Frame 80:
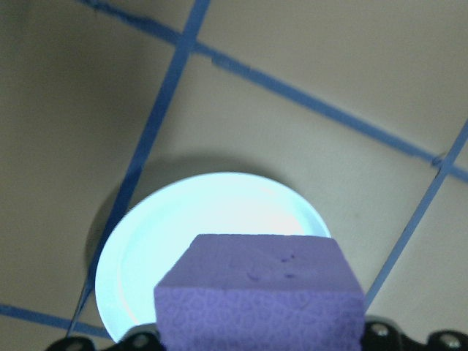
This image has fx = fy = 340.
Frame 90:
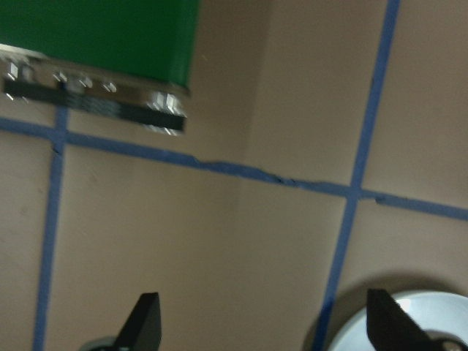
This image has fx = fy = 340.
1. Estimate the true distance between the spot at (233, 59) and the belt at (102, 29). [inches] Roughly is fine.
Roughly 4 in
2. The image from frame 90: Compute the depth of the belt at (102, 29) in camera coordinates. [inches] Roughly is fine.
Roughly 9 in
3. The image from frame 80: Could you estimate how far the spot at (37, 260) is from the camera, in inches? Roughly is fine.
Roughly 11 in
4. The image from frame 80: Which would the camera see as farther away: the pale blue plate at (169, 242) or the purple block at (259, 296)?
The pale blue plate
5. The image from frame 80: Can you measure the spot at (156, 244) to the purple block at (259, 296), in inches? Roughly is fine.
Roughly 7 in
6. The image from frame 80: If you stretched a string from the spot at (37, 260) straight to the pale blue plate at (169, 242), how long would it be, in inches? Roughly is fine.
Roughly 4 in
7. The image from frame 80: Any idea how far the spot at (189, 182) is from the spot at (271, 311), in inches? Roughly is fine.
Roughly 7 in
